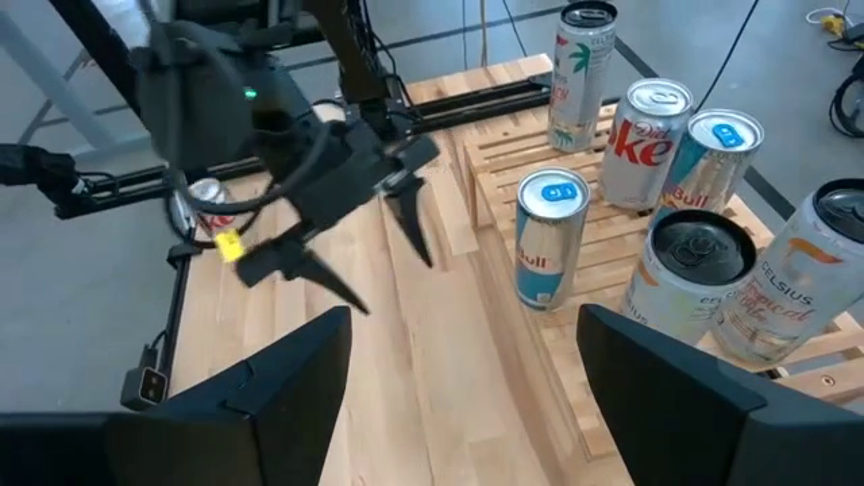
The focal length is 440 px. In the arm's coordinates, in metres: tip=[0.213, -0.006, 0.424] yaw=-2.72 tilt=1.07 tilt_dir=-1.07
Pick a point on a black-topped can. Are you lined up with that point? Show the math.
Black-topped can: pixel (697, 262)
Where the gripper would land if lowered vertically: below the image
Gap right in the image ≈ 0.127 m
Gap up in the image ≈ 0.097 m
Image right, in the arm's axes = (cos(yaw), sin(yaw)) = (cos(-2.72), sin(-2.72)) = (-0.912, -0.409)
Image up, in the arm's axes = (-sin(yaw), cos(yaw)) = (0.409, -0.912)
Move = gap right × image right + gap up × image up = 0.127 × (-0.912, -0.409) + 0.097 × (0.409, -0.912) = (-0.076, -0.140) m
Goal = tip + move = (0.213, -0.006) + (-0.076, -0.140) = (0.137, -0.146) m
Distance to move = √((-0.076)² + (-0.140)²) = 0.159 m
Lined up (within 0.02 m)? 0.159 ≥ 0.02, so no
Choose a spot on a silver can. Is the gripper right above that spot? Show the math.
Silver can: pixel (586, 24)
Where the gripper would land if lowered vertically: below the image
Gap right in the image ≈ 0.128 m
Gap up in the image ≈ 0.380 m
Image right, in the arm's axes = (cos(yaw), sin(yaw)) = (cos(-2.72), sin(-2.72)) = (-0.912, -0.409)
Image up, in the arm's axes = (-sin(yaw), cos(yaw)) = (0.409, -0.912)
Move = gap right × image right + gap up × image up = 0.128 × (-0.912, -0.409) + 0.380 × (0.409, -0.912) = (0.039, -0.399) m
Goal = tip + move = (0.213, -0.006) + (0.039, -0.399) = (0.252, -0.405) m
Distance to move = √(0.039² + (-0.399)²) = 0.401 m
Lined up (within 0.02 m)? 0.401 ≥ 0.02, so no
